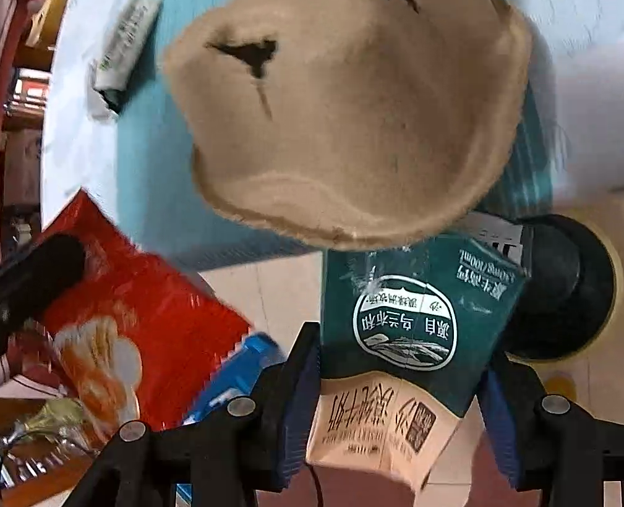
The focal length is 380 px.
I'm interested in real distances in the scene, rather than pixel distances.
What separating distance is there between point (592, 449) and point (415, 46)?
9.3 centimetres

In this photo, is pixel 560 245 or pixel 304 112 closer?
pixel 304 112

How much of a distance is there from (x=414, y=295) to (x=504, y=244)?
0.092ft

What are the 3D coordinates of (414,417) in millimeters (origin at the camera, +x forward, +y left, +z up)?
(98, -27, -47)

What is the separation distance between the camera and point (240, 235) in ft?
0.601

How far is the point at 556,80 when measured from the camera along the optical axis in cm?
10.3

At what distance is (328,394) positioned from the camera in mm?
106

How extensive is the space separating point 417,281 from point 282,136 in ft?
0.162

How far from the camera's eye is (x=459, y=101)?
0.080 m

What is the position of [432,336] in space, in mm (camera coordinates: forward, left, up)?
(94, -31, -22)

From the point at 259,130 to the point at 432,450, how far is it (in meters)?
0.099

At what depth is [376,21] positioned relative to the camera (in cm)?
6.7

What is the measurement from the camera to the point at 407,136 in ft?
0.260

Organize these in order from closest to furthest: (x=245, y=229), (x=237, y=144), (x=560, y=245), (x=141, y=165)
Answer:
1. (x=237, y=144)
2. (x=245, y=229)
3. (x=141, y=165)
4. (x=560, y=245)

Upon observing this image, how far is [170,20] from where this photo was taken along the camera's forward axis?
21.0 centimetres

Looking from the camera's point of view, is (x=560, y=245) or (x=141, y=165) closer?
(x=141, y=165)

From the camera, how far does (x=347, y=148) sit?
0.082 meters

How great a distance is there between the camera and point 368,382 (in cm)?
10.2

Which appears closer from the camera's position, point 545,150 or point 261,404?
point 261,404

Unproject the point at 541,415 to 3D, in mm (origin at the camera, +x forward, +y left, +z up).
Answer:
(65, -47, -36)

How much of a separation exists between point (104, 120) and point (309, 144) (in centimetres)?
25.2

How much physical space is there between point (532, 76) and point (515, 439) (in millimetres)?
118

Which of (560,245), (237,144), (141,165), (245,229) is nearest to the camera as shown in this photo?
(237,144)
